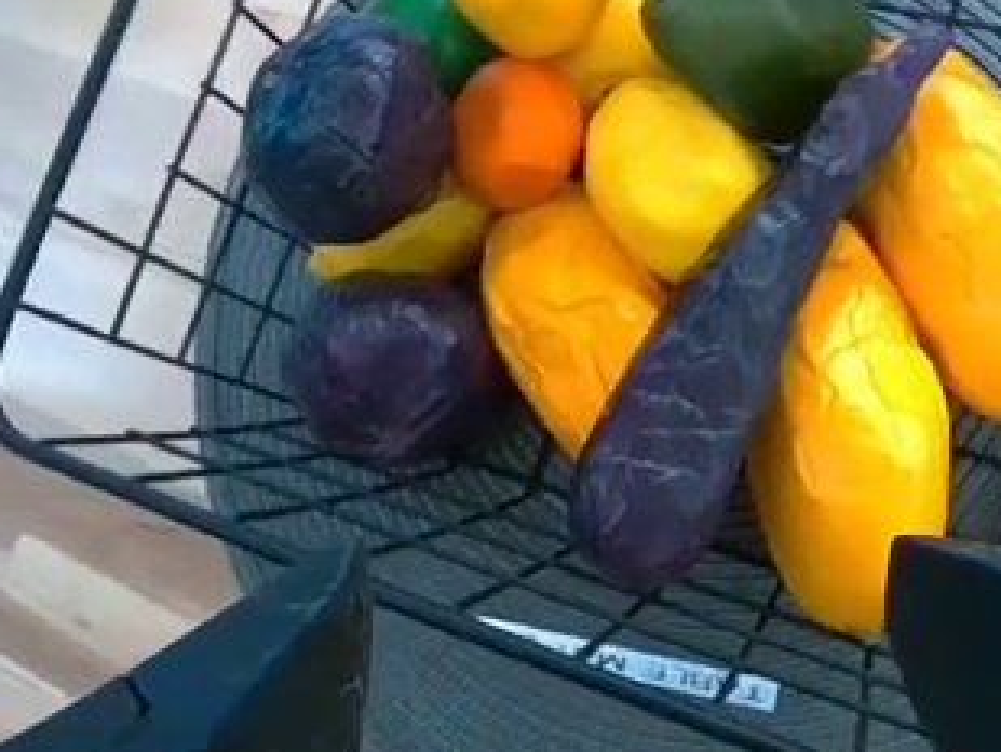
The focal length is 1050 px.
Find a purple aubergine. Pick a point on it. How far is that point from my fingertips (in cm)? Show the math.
Where the fingertips would meet: at (637, 579), depth ≈ 10.9 cm
Purple aubergine: at (730, 338), depth ≈ 25.6 cm
Forward = object depth - fingertip depth = 25.6 - 10.9 = 14.7 cm
Right of the fingertips ≈ 3.7 cm
Down from the fingertips ≈ -3.4 cm
Straight-line distance = √(forward² + right² + down²) = √(14.7² + 3.7² + (-3.4)²) = 15.5 cm
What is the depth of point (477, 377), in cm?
31.7
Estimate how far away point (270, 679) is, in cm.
7.6
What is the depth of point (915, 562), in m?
0.10
